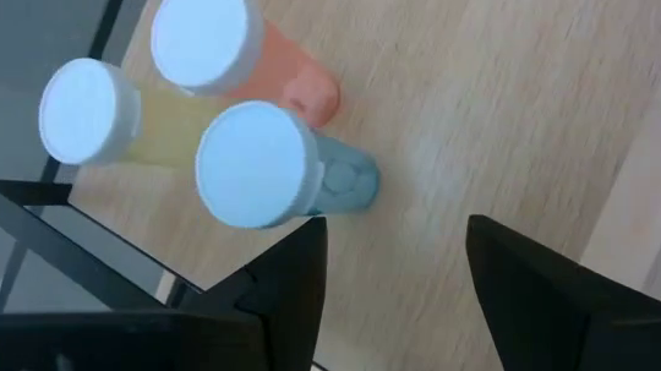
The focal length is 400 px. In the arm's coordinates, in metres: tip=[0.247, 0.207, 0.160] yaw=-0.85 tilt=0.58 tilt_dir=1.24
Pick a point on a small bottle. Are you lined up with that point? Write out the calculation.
Small bottle: pixel (278, 173)
Where the gripper would land: (411, 234)
Offset right in the picture ≈ -0.012 m
Offset up in the picture ≈ 0.013 m
Picture right, in the arm's axes = (cos(yaw), sin(yaw)) = (cos(-0.85), sin(-0.85)) = (0.660, -0.751)
Picture up, in the arm's axes = (-sin(yaw), cos(yaw)) = (0.751, 0.660)
Move = offset right × picture right + offset up × picture up = -0.012 × (0.660, -0.751) + 0.013 × (0.751, 0.660) = (0.002, 0.018) m
Target = tip + move = (0.247, 0.207) + (0.002, 0.018) = (0.249, 0.225) m
Length of the move = √(0.002² + 0.018²) = 0.018 m
Lined up (within 0.02 m)? 0.018 < 0.02, so yes
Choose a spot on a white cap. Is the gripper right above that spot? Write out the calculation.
White cap: pixel (207, 22)
Where the gripper would land: (411, 234)
Offset right in the picture ≈ -0.031 m
Offset up in the picture ≈ 0.048 m
Picture right, in the arm's axes = (cos(yaw), sin(yaw)) = (cos(-0.85), sin(-0.85)) = (0.660, -0.751)
Picture up, in the arm's axes = (-sin(yaw), cos(yaw)) = (0.751, 0.660)
Move = offset right × picture right + offset up × picture up = -0.031 × (0.660, -0.751) + 0.048 × (0.751, 0.660) = (0.016, 0.055) m
Target = tip + move = (0.247, 0.207) + (0.016, 0.055) = (0.263, 0.262) m
Length of the move = √(0.016² + 0.055²) = 0.057 m
Lined up (within 0.02 m)? 0.057 ≥ 0.02, so no
